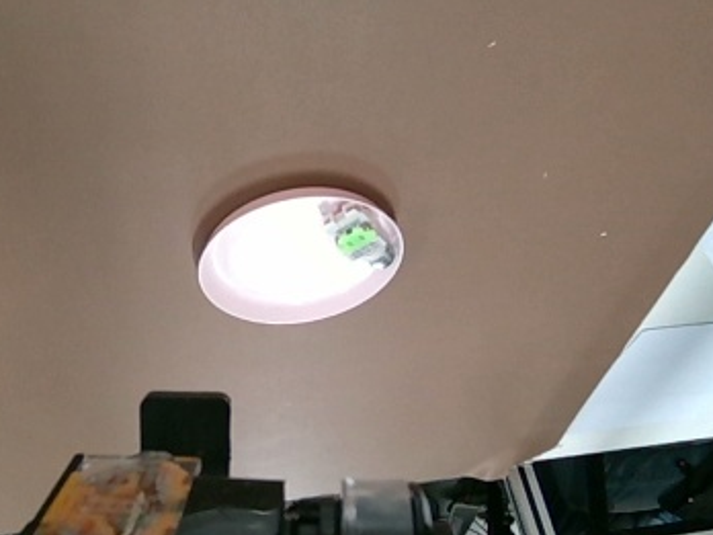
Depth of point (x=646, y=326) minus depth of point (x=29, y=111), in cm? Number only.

44

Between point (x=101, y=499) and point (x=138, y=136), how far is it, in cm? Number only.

47

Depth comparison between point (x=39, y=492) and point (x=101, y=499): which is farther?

point (x=39, y=492)

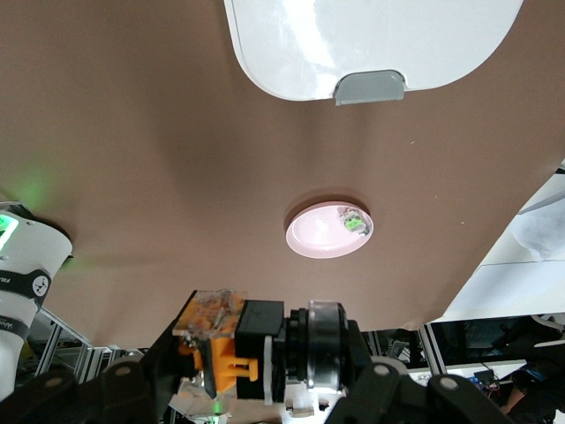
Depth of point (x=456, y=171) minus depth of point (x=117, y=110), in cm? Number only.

14

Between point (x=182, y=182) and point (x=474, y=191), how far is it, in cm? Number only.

56

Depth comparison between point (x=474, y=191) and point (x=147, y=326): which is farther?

point (x=147, y=326)

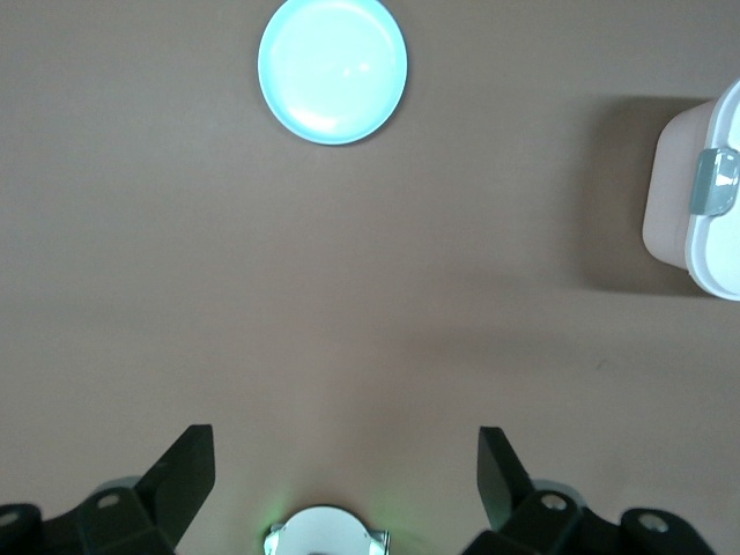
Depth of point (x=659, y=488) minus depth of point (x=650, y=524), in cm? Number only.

59

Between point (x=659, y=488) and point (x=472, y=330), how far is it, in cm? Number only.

39

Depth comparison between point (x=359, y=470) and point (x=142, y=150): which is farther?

point (x=359, y=470)

